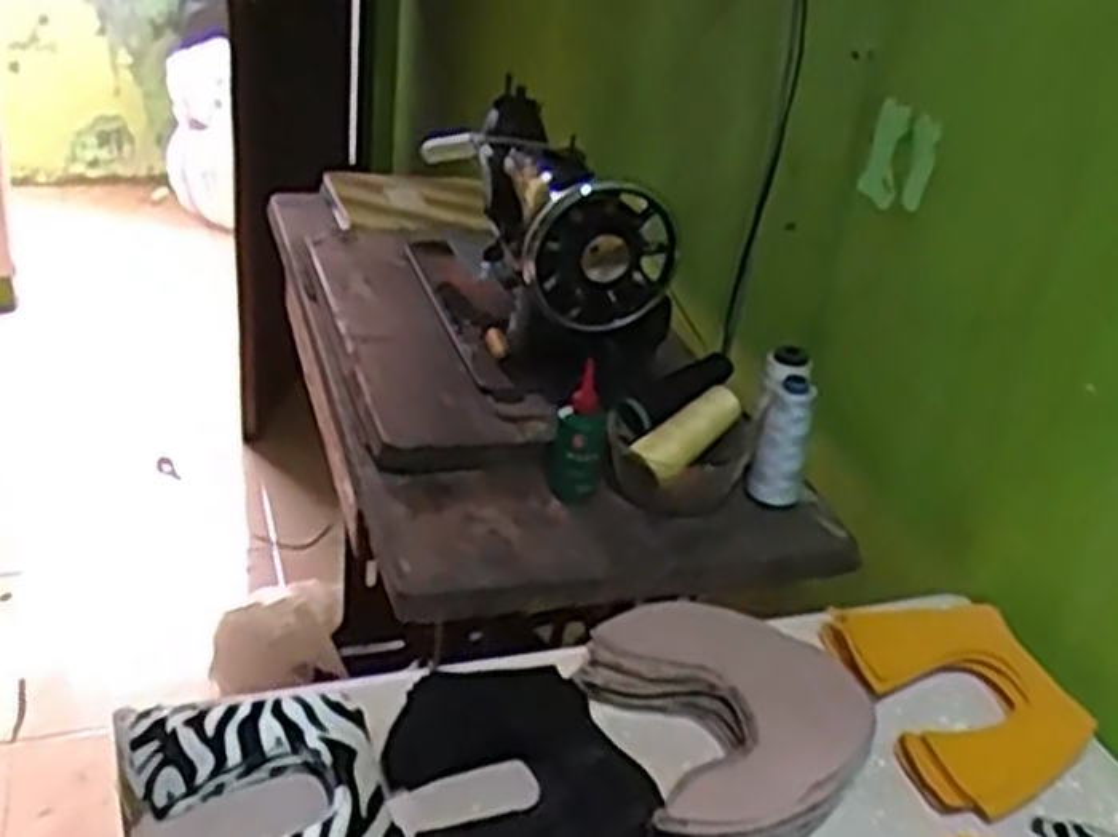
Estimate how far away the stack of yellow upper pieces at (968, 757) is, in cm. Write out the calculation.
Edges: (833, 608), (1012, 812)
Actual size ~ 18.3 cm
Size in the image = sqrt((1012 - 833)**2 + (812 - 608)**2) = 271 px
Focal length ~ 1190 px
Depth = focal length * actual size / size in the image = 1190 * 18.3 / 271 = 80.4 cm
